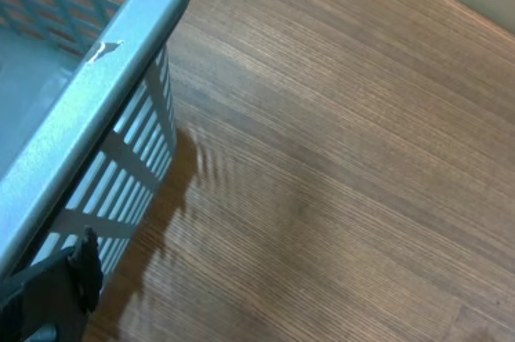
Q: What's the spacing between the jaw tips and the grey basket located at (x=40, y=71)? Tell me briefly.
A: Close to 388 mm.
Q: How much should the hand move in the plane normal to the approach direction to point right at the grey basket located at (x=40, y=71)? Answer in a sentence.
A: The gripper should go 243 mm left and 66 mm down.
